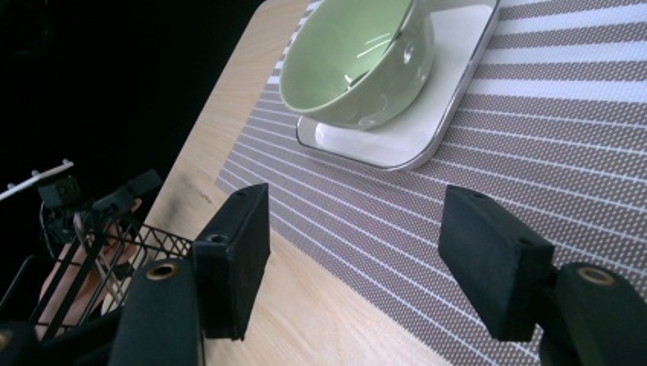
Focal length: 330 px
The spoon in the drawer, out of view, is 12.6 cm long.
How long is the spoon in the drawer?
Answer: 12.6 cm
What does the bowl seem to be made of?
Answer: It seems to be made of glazed ceramic.
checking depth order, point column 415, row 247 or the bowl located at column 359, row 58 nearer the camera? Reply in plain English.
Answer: Weighing point column 415, row 247 against the bowl located at column 359, row 58 for camera distance, the nearer is point column 415, row 247.
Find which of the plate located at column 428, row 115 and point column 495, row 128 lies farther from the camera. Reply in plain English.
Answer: Comparing how far the plate located at column 428, row 115 and point column 495, row 128 are from the camera, the farther is the plate located at column 428, row 115.
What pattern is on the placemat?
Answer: Stripes
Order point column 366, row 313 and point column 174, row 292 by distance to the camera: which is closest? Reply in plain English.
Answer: Between point column 366, row 313 and point column 174, row 292, the one more in the foreground is point column 174, row 292.
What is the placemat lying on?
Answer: It is lying on a light wooden-looking tabletop.
